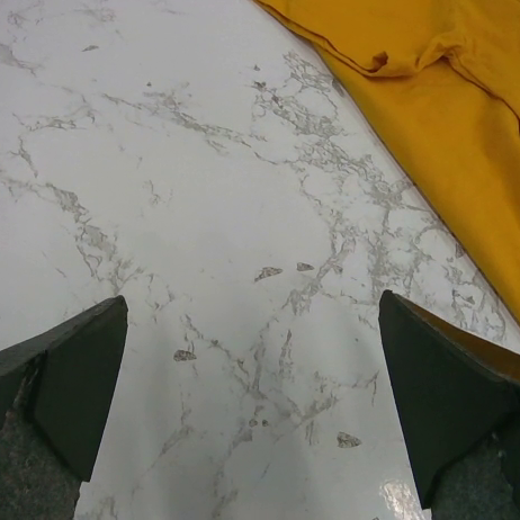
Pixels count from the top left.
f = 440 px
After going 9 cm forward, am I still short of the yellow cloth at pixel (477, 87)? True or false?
True
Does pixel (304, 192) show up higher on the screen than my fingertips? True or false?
True.
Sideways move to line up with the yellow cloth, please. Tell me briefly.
Best guess: 16.0 cm right.
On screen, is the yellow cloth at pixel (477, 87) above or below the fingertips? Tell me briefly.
The yellow cloth at pixel (477, 87) appears above the fingertips in the image.
